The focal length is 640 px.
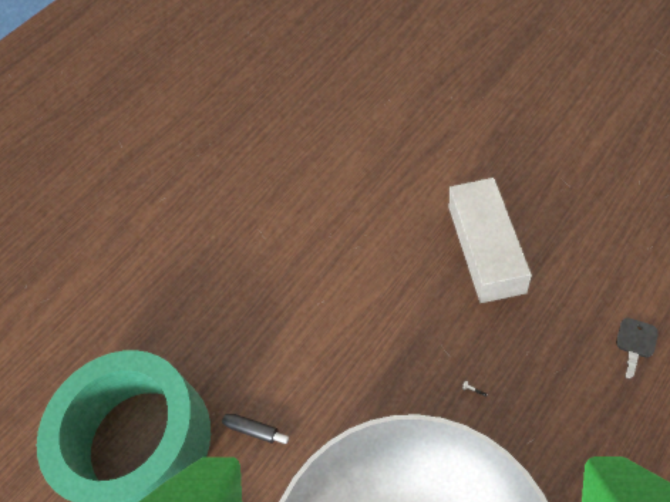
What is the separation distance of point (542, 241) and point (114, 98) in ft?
1.51

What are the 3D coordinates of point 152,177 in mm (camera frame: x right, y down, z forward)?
(-174, -71, 623)

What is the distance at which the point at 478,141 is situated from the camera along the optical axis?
1.949 ft

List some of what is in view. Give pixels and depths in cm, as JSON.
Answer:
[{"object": "block", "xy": [488, 241], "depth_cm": 50.1}, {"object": "plug", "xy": [253, 428], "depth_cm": 46.8}, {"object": "key", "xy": [636, 342], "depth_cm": 47.2}]

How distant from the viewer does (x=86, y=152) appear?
65.1cm

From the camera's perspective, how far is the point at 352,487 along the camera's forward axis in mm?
432

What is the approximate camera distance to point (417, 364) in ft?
1.60

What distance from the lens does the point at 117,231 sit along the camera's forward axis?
0.59 m

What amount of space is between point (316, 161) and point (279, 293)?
0.14 m

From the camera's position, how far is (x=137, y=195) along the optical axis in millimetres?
613

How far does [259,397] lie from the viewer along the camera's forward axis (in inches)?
19.37

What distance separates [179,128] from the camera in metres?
0.65

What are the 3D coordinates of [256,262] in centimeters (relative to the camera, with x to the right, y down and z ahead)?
(-6.7, 1.0, 55.6)
